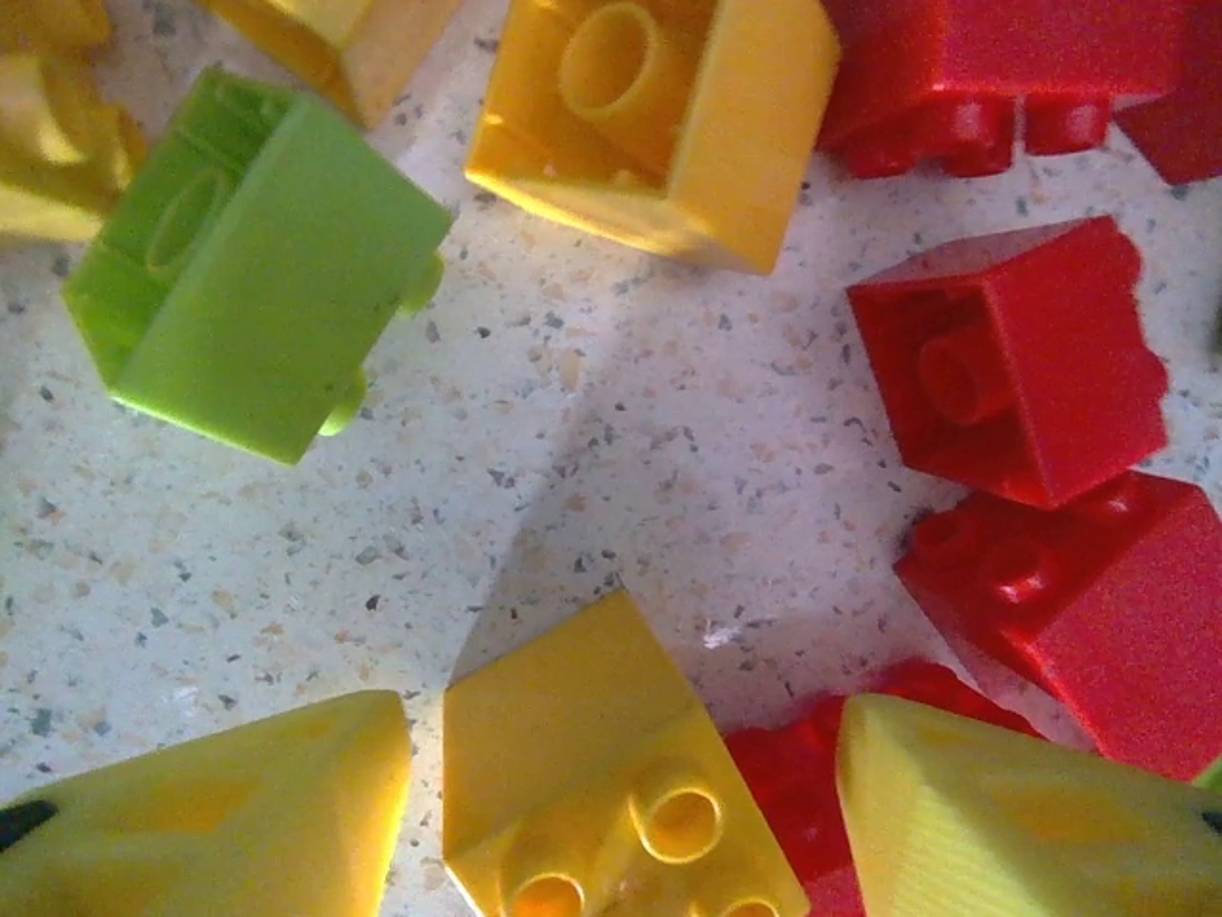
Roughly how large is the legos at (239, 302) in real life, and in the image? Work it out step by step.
Actual size ≈ 3.2 cm
Opposite edges: (163, 421), (353, 128)
Apparent size = √((353 − 163)² + (421 − 128)²) = 349 px
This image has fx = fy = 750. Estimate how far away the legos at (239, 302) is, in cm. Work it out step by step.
Distance = focal length × actual size / apparent size = 750 × 3.2 / 349 = 6.9 cm
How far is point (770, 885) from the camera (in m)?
0.082
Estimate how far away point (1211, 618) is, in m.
0.100
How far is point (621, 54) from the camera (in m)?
0.086
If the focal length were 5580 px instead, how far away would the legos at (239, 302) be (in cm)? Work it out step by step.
Distance = focal length × actual size / apparent size = 5580 × 3.2 / 349 = 51.2 cm
